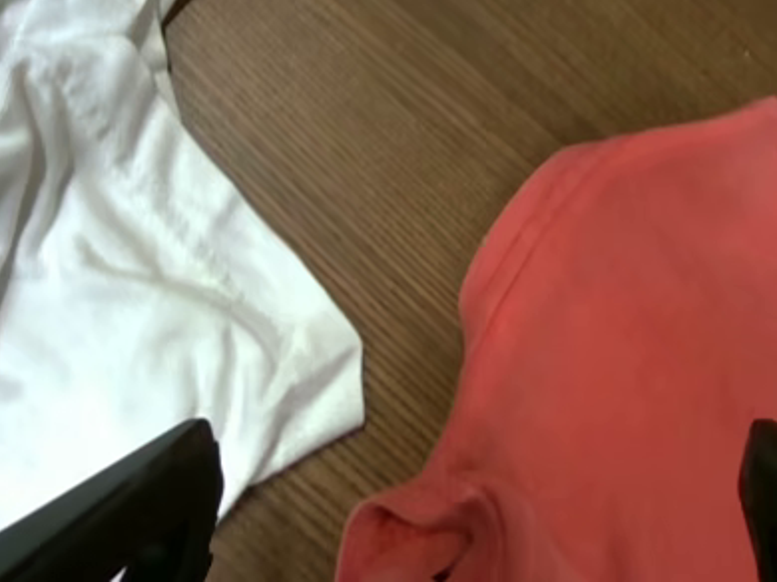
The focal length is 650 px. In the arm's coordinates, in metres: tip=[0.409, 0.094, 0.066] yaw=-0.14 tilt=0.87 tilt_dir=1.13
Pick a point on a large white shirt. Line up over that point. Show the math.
Large white shirt: at (84, 303)
Going straight down, the gripper lands at: (377, 458)
Error right in the image ≈ -0.071 m
Error up in the image ≈ 0.031 m
Image right, in the arm's axes = (cos(yaw), sin(yaw)) = (cos(-0.14), sin(-0.14)) = (0.990, -0.140)
Image up, in the arm's axes = (-sin(yaw), cos(yaw)) = (0.140, 0.990)
Move = error right · image right + error up · image up = -0.071 · (0.990, -0.140) + 0.031 · (0.140, 0.990) = (-0.066, 0.041) m
Goal = tip + move = (0.409, 0.094) + (-0.066, 0.041) = (0.343, 0.135) m
Length of the move = √((-0.066)² + 0.041²) = 0.078 m
Lined up before the move (within 0.02 m)? 0.078 ≥ 0.02, so no
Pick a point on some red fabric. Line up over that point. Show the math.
Red fabric: at (692, 301)
Going straight down, the gripper lands at: (377, 458)
Error right in the image ≈ 0.100 m
Error up in the image ≈ 0.050 m
Image right, in the arm's axes = (cos(yaw), sin(yaw)) = (cos(-0.14), sin(-0.14)) = (0.990, -0.140)
Image up, in the arm's axes = (-sin(yaw), cos(yaw)) = (0.140, 0.990)
Move = error right · image right + error up · image up = 0.100 · (0.990, -0.140) + 0.050 · (0.140, 0.990) = (0.106, 0.036) m
Goal = tip + move = (0.409, 0.094) + (0.106, 0.036) = (0.515, 0.130) m
Length of the move = √(0.106² + 0.036²) = 0.112 m
Lined up before the move (within 0.02 m)? 0.112 ≥ 0.02, so no
